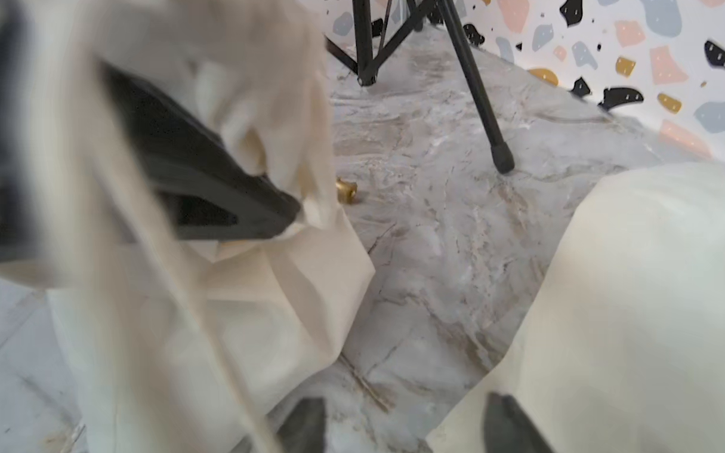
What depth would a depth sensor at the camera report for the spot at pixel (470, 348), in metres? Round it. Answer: 0.25 m
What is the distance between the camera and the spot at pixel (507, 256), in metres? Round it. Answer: 0.30 m
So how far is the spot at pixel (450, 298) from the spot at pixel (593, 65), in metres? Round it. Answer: 0.35 m
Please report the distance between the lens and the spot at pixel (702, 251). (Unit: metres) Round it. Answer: 0.18 m
